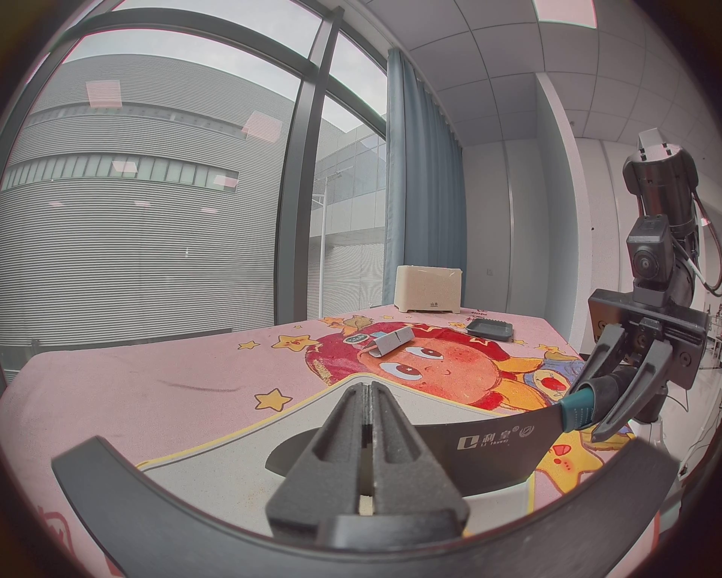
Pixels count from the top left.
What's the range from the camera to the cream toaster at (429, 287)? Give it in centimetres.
65.1 cm
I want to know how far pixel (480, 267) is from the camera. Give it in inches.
97.3 in
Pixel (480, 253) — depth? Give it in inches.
97.0 in
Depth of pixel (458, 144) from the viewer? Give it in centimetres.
233.0 cm
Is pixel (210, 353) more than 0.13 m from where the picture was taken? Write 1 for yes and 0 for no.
1
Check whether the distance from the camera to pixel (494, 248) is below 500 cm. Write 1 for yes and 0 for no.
1
